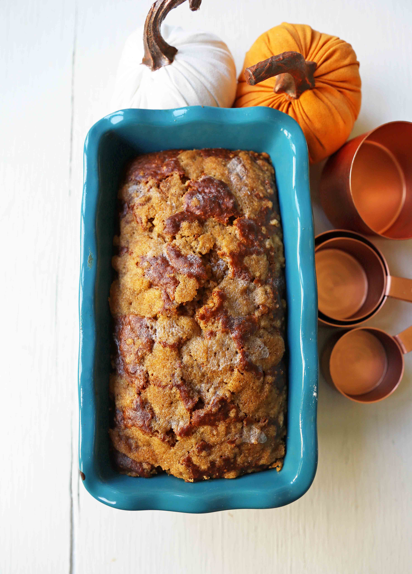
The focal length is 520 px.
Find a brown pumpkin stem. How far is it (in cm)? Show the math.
Pixel: (285, 73)
Endpoints: (244, 70), (313, 76)
Size in the image = √((313 - 244)² + (76 - 70)²) = 69 px
Physical size ≈ 4.4 cm
Distance = focal length · physical size / size in the image = 520 · 4.4 / 69 = 33.2 cm
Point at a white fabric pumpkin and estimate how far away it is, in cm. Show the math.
Pixel: (179, 77)
Endpoints: (116, 79), (234, 66)
Size in the image = √((234 - 116)² + (79 - 66)²) = 119 px
Physical size ≈ 8.1 cm
Distance = focal length · physical size / size in the image = 520 · 8.1 / 119 = 35.4 cm
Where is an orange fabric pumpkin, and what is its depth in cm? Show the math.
Pixel: (317, 101)
Endpoints: (268, 30), (347, 137)
Size in the image = √((347 - 268)² + (137 - 30)²) = 133 px
Physical size ≈ 9.2 cm
Distance = focal length · physical size / size in the image = 520 · 9.2 / 133 = 36.0 cm
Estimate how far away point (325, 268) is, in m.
0.41
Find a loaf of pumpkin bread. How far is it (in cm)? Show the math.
Pixel: (198, 316)
Endpoints: (196, 479), (201, 151)
Size in the image = √((201 - 196)² + (479 - 151)²) = 328 px
Physical size ≈ 20.3 cm
Distance = focal length · physical size / size in the image = 520 · 20.3 / 328 = 32.2 cm
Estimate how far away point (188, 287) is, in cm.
31.4
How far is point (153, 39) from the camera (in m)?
0.34
